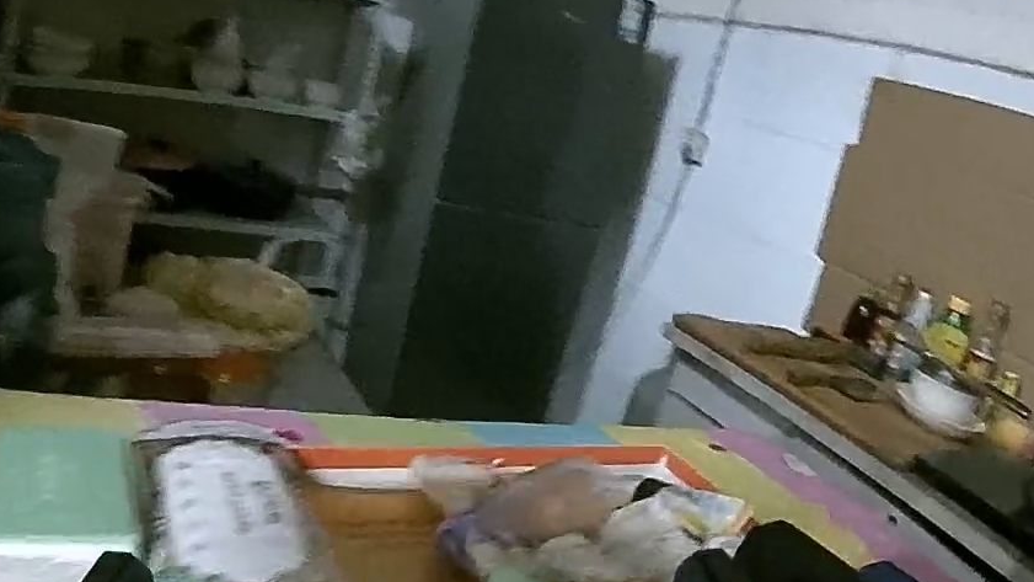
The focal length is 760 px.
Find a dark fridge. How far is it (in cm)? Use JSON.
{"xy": [524, 208], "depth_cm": 214.9}
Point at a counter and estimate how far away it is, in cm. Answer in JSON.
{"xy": [826, 405], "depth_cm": 109.7}
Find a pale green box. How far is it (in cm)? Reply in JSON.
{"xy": [59, 491], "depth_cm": 28.7}
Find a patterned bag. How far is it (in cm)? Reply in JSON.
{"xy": [231, 516], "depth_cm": 31.5}
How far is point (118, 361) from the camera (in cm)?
103.6
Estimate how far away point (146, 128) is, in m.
2.05
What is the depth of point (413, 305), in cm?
213.7
